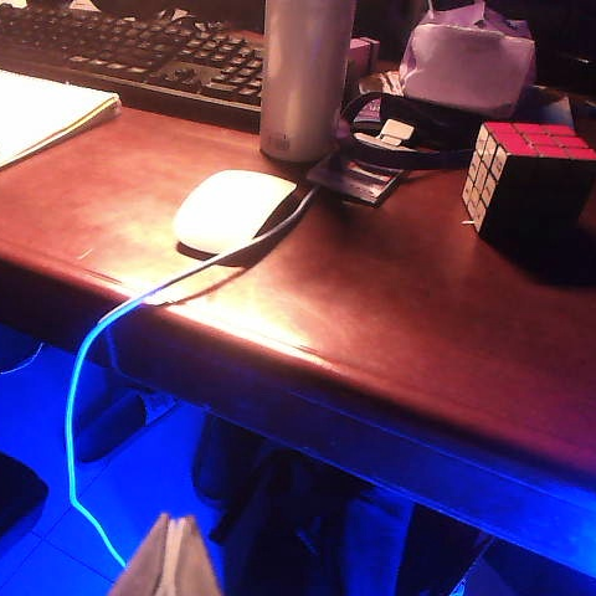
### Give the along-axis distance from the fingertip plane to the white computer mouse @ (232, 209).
29 cm

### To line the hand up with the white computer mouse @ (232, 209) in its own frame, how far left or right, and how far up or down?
right: 1 cm; down: 5 cm

